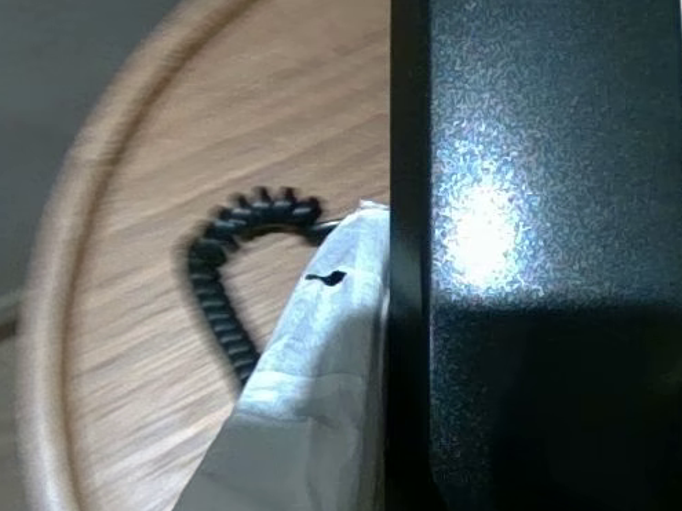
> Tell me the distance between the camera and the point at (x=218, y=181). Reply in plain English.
The point at (x=218, y=181) sits about 36.8 cm away.
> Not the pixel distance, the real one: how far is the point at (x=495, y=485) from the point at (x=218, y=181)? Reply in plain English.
Straight line: 29.3 cm.
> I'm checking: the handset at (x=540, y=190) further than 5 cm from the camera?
Yes.
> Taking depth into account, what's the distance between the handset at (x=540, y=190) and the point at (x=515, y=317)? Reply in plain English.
I get 1.4 cm.
